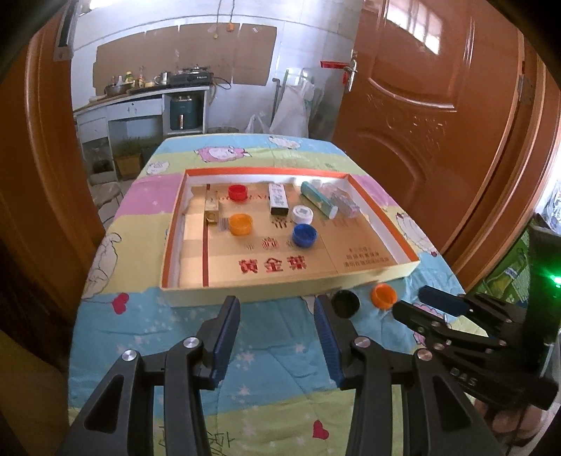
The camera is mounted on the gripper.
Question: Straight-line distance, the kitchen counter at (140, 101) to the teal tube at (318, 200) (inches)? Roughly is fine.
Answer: 64 inches.

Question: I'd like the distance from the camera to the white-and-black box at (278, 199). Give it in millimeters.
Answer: 311 millimeters.

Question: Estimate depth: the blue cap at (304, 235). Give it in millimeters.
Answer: 274 millimeters.

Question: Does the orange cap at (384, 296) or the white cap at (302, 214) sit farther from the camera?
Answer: The white cap.

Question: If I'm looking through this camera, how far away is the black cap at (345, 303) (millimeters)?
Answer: 212 millimeters.

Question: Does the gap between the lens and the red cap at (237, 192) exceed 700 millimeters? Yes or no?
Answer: No.

